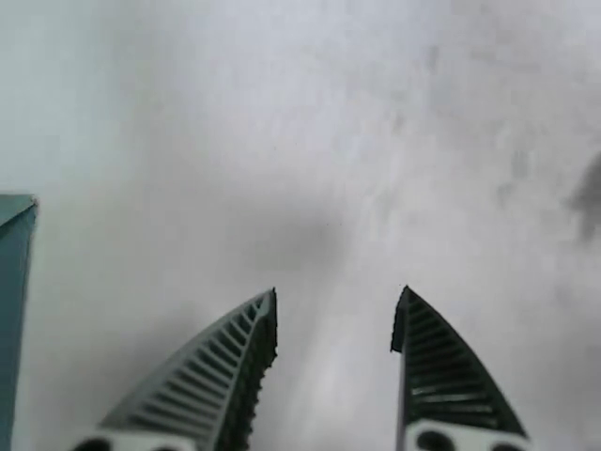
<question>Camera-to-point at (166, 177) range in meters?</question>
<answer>The camera is 0.174 metres from the point at (166, 177).</answer>
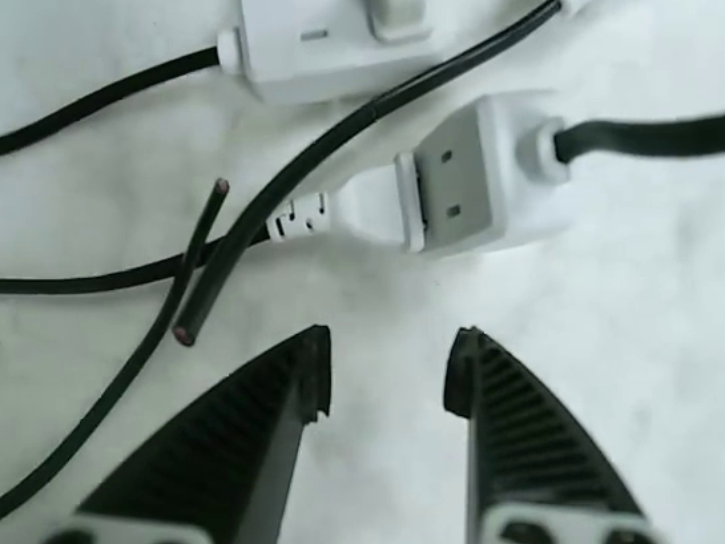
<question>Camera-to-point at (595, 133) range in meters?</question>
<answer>The camera is 0.099 metres from the point at (595, 133).</answer>
